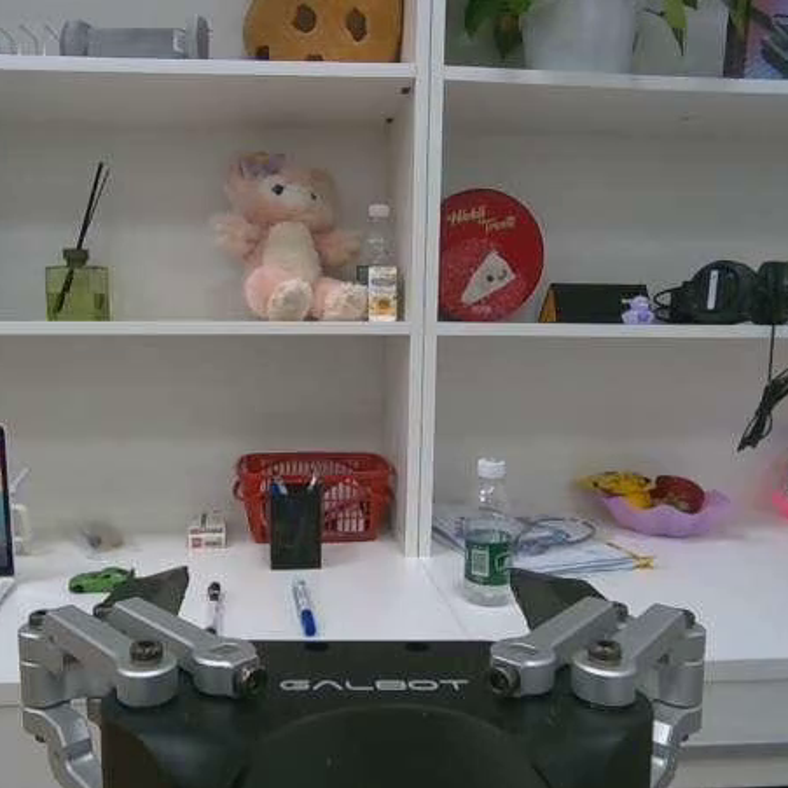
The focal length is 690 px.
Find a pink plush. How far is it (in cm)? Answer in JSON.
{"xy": [280, 228], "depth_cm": 105.0}
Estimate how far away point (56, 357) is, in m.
1.175
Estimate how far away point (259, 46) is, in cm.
104.1
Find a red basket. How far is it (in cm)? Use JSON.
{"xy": [353, 481], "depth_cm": 106.0}
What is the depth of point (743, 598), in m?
0.862
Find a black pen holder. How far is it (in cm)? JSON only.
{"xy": [296, 511], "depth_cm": 95.2}
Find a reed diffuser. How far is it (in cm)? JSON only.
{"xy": [77, 292], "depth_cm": 110.2}
